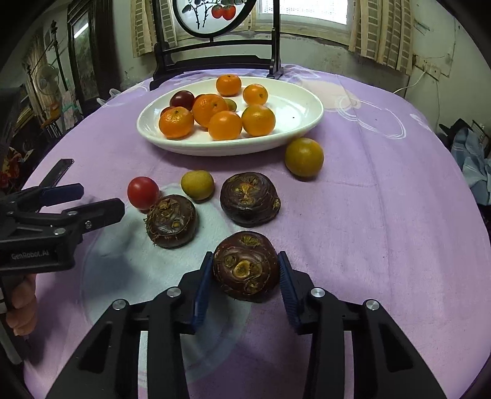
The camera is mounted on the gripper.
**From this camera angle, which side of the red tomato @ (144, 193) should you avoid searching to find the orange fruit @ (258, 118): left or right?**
left

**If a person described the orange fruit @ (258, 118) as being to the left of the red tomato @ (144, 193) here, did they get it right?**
no

